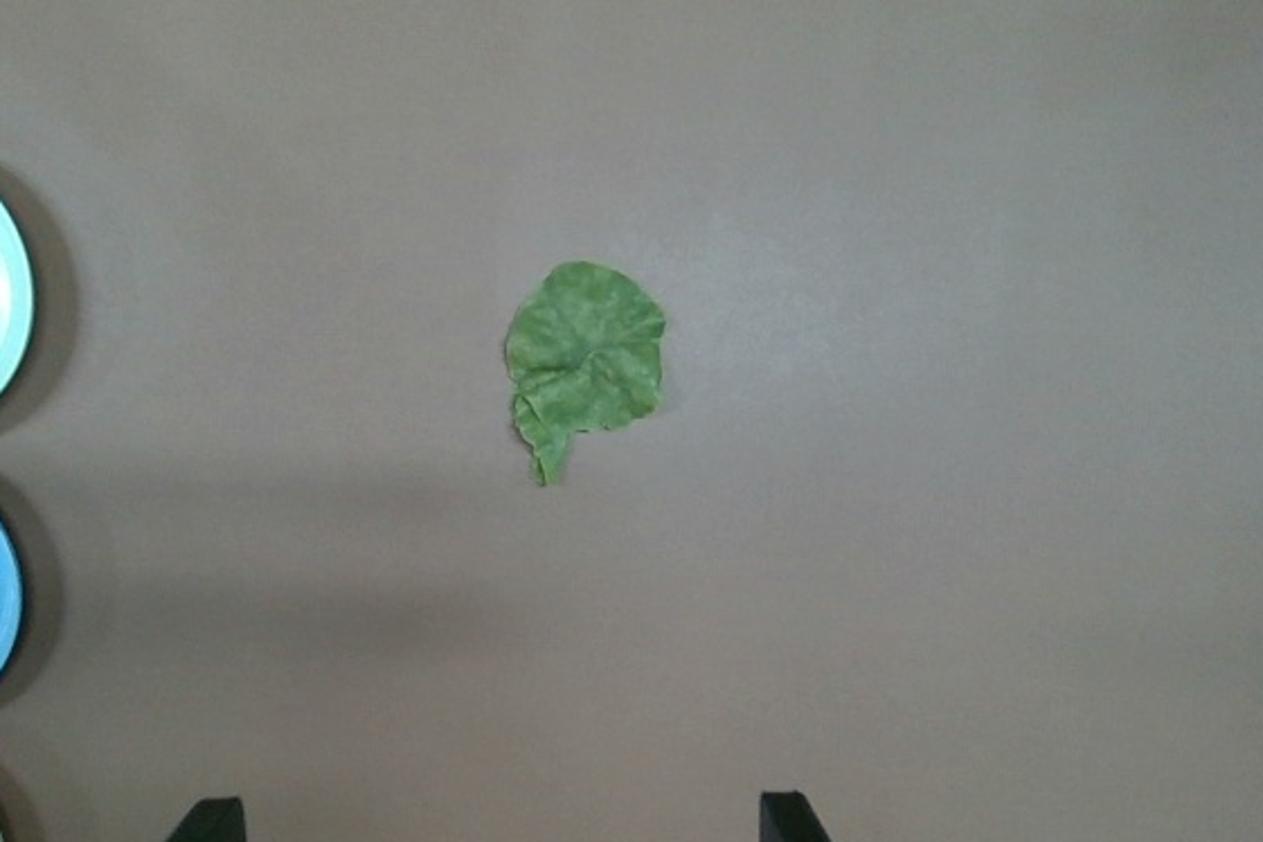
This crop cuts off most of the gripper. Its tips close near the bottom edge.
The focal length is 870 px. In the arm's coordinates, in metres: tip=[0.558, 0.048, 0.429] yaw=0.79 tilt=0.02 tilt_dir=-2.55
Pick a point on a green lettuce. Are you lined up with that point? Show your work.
Green lettuce: at (586, 368)
Where the gripper would land: (555, 506)
Offset right in the image ≈ 0.022 m
Offset up in the image ≈ 0.093 m
Image right, in the arm's axes = (cos(yaw), sin(yaw)) = (cos(0.79), sin(0.79)) = (0.704, 0.710)
Image up, in the arm's axes = (-sin(yaw), cos(yaw)) = (-0.710, 0.704)
Move = offset right × image right + offset up × image up = 0.022 × (0.704, 0.710) + 0.093 × (-0.710, 0.704) = (-0.051, 0.081) m
New position = tip + move = (0.558, 0.048) + (-0.051, 0.081) = (0.507, 0.129) m
Length of the move = √((-0.051)² + 0.081²) = 0.096 m
Lined up (within 0.02 m)? 0.096 ≥ 0.02, so no
